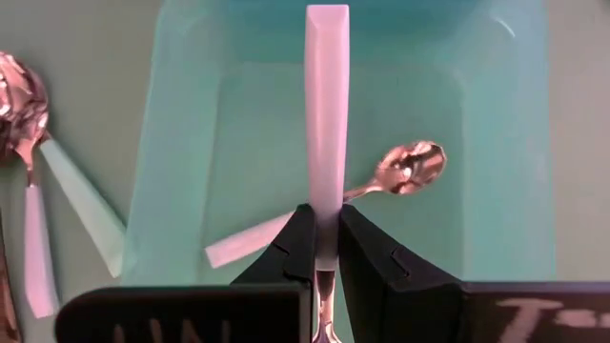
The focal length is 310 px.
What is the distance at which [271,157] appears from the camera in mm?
211

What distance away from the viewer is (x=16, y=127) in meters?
0.224

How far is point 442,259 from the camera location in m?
0.192

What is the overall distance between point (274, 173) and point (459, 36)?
0.519 feet

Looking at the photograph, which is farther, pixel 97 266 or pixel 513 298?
pixel 97 266

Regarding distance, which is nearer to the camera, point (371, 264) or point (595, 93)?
point (371, 264)

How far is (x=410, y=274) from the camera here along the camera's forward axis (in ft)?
0.201

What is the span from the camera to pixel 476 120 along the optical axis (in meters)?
0.203

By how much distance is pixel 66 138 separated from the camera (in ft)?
0.746

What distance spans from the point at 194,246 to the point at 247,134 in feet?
0.270

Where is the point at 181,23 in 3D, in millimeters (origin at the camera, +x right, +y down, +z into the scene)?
(-92, -112, 234)

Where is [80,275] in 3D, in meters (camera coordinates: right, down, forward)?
(-0.152, 0.071, 0.211)

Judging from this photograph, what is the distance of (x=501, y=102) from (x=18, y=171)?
0.343 metres

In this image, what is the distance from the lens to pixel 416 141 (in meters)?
0.204

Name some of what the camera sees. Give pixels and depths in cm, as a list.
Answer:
- teal-handled spoon (84, 206): 20.9 cm
- teal bin (496, 191): 19.5 cm

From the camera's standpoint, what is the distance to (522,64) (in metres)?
0.207

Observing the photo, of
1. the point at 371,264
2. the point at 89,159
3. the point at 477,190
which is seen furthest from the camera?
the point at 89,159

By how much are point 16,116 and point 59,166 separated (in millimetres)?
53
